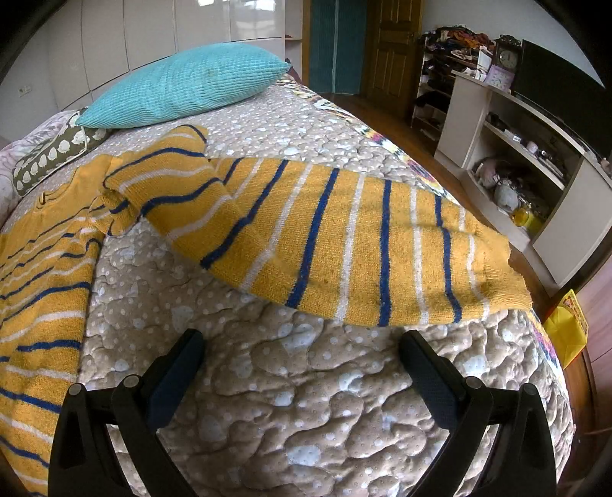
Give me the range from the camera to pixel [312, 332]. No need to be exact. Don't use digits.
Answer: Eleven centimetres.
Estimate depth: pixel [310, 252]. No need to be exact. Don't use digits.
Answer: Thirteen centimetres.
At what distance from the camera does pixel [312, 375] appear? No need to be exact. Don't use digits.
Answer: Nine centimetres.
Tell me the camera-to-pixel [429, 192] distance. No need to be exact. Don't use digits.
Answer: Sixteen centimetres.
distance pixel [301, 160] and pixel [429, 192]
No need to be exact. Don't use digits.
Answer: Twelve centimetres.
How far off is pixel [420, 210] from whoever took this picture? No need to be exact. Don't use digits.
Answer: Fifteen centimetres.
